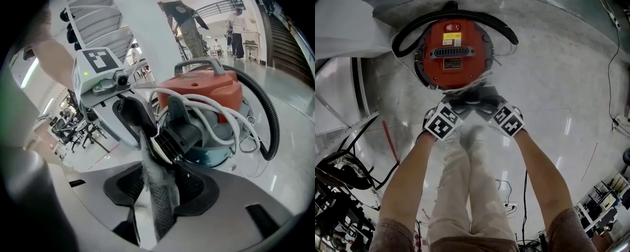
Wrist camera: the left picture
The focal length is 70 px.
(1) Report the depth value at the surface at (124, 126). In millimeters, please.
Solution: roughly 109mm
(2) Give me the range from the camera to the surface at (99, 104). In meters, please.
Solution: roughly 0.098m
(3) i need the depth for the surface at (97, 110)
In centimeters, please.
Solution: roughly 9.3cm
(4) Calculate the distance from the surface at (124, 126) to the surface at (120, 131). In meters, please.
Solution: roughly 0.010m
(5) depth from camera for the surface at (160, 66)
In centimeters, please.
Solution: roughly 52.3cm
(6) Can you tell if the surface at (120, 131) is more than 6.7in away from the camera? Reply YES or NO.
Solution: NO
